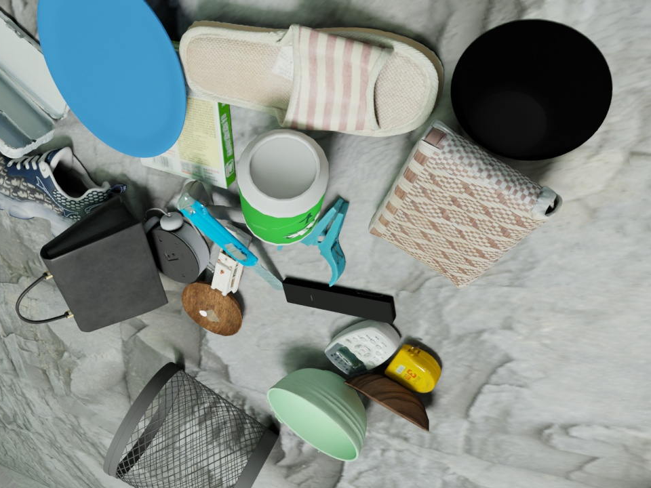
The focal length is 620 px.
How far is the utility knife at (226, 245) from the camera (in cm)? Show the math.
Edge pixels: (179, 197), (280, 290)
Real span across the view: about 17.1 cm
Span in the image = sqrt((280 - 179)^2 + (290 - 197)^2) = 137 px
Distance from the camera = focal length * real span / span in the image = 620 * 17.1 / 137 = 77.4 cm
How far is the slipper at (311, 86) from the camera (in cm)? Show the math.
Edge pixels: (179, 57), (443, 83)
Real span across the view: about 25.0 cm
Span in the image = sqrt((443 - 179)^2 + (83 - 57)^2) = 265 px
Distance from the camera = focal length * real span / span in the image = 620 * 25.0 / 265 = 58.5 cm
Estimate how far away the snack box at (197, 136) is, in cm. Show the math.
Edge pixels: (141, 158), (231, 184)
Real span across the view: about 11.0 cm
Span in the image = sqrt((231 - 141)^2 + (184 - 158)^2) = 94 px
Distance from the camera = focal length * real span / span in the image = 620 * 11.0 / 94 = 72.6 cm
